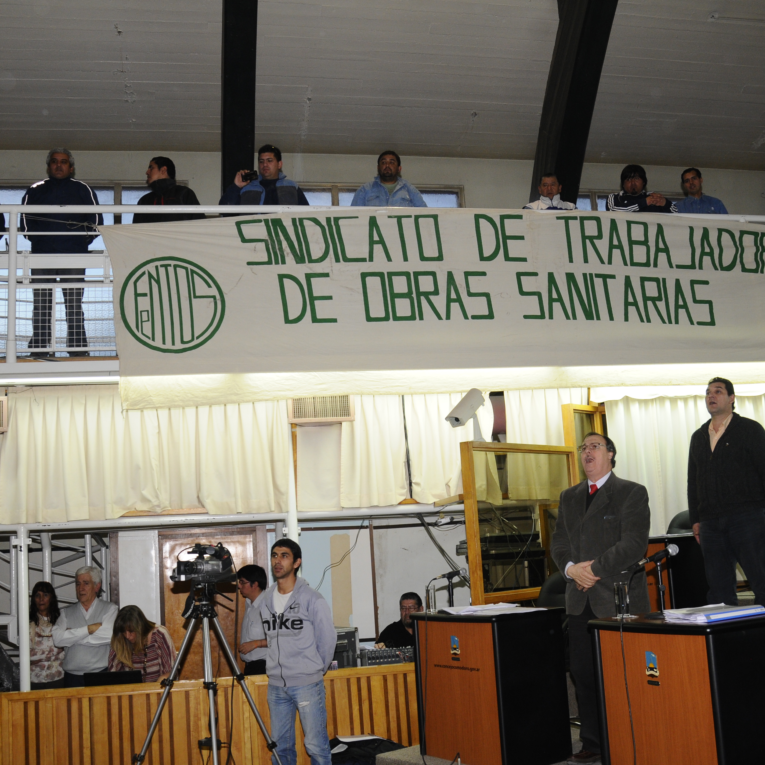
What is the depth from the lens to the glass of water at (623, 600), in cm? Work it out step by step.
Edge pixels: (619, 582), (623, 618)
Physical size across the view ≈ 15.8 cm
Apparent size = √((623 - 619)² + (618 - 582)²) = 36 px
Focal length ≈ 860 px
Depth = focal length · physical size / apparent size = 860 · 15.8 / 36 = 377.4 cm
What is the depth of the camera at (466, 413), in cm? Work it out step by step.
Edge pixels: (474, 387), (474, 441)
Physical size across the view ≈ 34.5 cm
Apparent size = 441 - 387 = 54 px
Depth = focal length · physical size / apparent size = 860 · 34.5 / 54 = 549.4 cm
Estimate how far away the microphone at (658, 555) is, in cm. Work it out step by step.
Edge pixels: (631, 566), (678, 546)
Physical size across the view ≈ 20.8 cm
Apparent size = √((678 - 631)² + (566 - 546)²) = 51 px
Depth = focal length · physical size / apparent size = 860 · 20.8 / 51 = 350.7 cm
